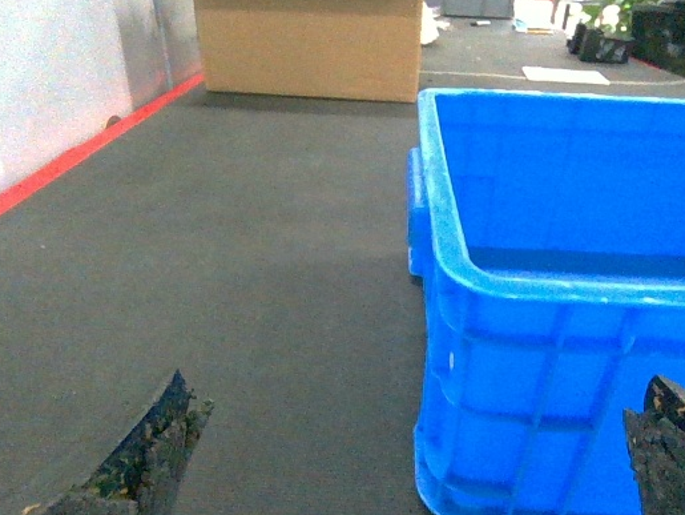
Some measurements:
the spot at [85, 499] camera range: 2.8 inches
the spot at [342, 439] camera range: 13.9 inches
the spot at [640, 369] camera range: 8.7 inches
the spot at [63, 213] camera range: 26.3 inches
